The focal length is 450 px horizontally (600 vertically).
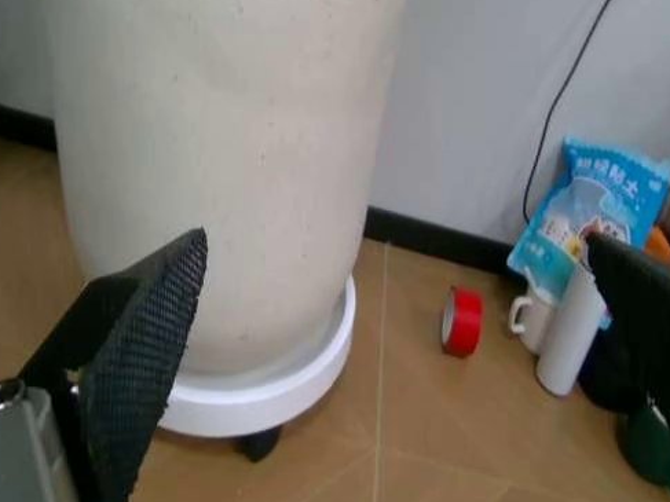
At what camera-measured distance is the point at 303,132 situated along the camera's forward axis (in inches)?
16.22

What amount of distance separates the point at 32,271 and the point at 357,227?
602mm

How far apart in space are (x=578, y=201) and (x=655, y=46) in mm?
259

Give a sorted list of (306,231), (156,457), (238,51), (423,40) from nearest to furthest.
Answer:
(238,51) < (306,231) < (156,457) < (423,40)

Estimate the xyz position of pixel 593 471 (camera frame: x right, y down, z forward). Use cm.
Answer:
(40.5, 25.9, 68.8)

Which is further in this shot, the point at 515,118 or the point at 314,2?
the point at 515,118

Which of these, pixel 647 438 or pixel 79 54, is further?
pixel 647 438

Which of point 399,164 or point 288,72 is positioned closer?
point 288,72

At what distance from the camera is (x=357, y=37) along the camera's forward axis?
0.401m

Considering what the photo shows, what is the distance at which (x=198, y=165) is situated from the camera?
1.309 ft

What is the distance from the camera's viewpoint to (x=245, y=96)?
1.239 feet

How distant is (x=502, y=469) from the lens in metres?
0.661

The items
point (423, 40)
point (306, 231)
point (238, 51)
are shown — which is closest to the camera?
point (238, 51)

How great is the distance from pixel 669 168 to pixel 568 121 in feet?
0.607

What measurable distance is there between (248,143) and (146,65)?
9.4 cm

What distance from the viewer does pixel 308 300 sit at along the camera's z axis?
51.8 centimetres

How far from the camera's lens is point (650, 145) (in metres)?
0.867

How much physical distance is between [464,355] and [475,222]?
285mm

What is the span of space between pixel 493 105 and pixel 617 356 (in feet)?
1.361

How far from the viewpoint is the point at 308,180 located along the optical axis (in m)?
0.440

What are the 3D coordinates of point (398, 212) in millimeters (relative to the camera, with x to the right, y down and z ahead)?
(141, -66, 1000)

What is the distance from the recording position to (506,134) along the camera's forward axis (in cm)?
89.9

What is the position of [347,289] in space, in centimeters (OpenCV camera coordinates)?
(1.8, 4.4, 68.8)
